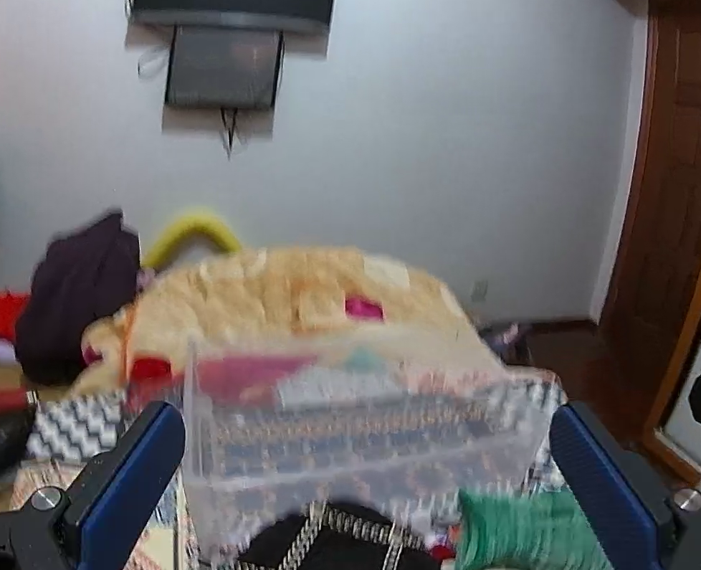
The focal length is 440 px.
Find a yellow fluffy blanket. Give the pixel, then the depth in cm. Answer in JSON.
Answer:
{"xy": [311, 290], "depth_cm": 91.1}

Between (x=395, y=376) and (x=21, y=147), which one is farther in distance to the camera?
(x=21, y=147)

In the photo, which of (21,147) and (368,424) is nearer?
(368,424)

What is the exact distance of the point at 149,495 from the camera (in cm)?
8.6

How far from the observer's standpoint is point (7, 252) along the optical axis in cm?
136.5

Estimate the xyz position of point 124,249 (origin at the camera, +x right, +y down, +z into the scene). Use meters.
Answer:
(-0.520, -0.079, 0.917)

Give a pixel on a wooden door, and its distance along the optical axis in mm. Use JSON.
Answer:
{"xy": [676, 161], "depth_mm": 1713}

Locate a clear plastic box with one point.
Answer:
(361, 426)

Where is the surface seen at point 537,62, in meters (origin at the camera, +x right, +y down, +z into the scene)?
(0.858, -1.033, 1.728)

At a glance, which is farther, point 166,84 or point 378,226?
point 378,226

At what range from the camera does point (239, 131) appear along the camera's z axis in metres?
1.51

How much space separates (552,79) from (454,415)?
1956mm

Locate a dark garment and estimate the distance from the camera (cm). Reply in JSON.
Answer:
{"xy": [82, 290], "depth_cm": 77.6}

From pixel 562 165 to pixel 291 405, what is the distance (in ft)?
6.67

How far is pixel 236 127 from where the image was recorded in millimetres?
1505

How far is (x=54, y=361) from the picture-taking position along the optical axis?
713mm

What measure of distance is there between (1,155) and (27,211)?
0.26 m

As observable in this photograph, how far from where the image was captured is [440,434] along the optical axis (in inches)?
14.98

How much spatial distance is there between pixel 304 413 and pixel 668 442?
149.6cm

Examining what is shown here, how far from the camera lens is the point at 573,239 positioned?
213.2 cm

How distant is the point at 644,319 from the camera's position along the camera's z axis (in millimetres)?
1957
